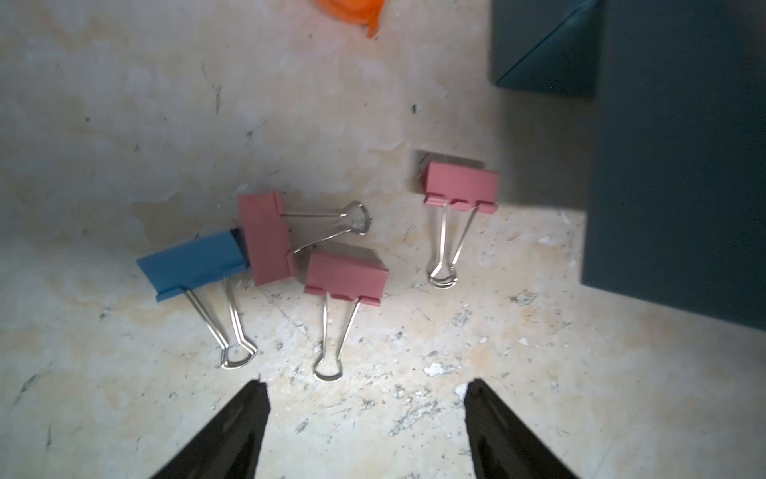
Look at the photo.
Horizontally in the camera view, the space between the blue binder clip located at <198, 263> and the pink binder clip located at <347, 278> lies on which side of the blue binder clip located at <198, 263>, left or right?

Right

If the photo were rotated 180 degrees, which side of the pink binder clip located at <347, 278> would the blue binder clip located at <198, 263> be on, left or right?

Right

